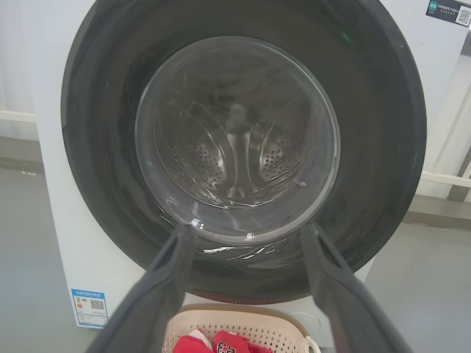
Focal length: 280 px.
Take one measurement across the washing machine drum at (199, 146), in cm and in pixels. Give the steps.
Physical span ~ 49.1 cm
Opposite edges: (65, 146), (424, 146)
Apparent span = 424 - 65 = 359 px
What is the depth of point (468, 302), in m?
0.939
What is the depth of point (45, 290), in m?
0.717
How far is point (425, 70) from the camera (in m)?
0.393
